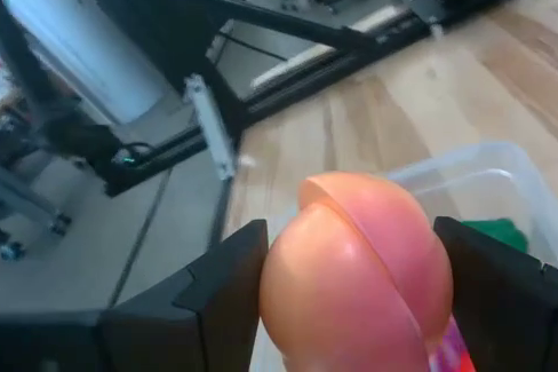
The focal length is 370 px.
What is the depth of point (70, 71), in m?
3.545
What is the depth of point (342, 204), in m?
0.082
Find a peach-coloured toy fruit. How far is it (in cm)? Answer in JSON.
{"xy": [356, 298], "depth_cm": 7.3}
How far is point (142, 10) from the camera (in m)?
0.462
